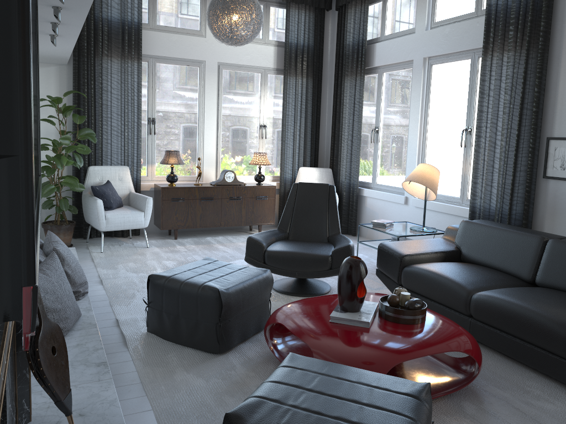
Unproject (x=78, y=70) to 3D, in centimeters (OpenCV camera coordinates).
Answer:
(-219, -130, 523)

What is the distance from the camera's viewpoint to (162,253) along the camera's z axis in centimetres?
489

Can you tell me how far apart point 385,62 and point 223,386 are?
4.37 meters

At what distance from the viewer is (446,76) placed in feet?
16.1

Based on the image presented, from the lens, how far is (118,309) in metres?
3.32

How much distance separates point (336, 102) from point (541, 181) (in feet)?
10.1

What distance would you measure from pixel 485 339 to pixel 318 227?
166 cm

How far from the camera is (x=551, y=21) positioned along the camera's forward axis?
3.78 meters

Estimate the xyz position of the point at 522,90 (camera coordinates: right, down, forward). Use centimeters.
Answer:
(192, -82, 394)

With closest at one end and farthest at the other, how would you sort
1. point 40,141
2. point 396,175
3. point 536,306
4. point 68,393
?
point 40,141
point 68,393
point 536,306
point 396,175

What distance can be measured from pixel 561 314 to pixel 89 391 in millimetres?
2280

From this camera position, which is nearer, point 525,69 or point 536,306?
point 536,306

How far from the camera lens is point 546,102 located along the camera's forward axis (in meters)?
3.88

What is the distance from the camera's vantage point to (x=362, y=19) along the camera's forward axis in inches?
232

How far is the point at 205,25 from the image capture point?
588 cm

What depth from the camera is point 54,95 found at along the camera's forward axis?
5.25m

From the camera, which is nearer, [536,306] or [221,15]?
[536,306]

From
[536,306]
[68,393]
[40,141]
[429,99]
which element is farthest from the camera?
[429,99]

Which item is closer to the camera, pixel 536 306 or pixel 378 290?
pixel 536 306

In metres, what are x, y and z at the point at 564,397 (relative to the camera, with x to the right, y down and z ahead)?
(1.35, 0.99, 2.36)

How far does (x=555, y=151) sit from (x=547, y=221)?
21.9 inches

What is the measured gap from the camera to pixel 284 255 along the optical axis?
3646 mm

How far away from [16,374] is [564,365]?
2432mm
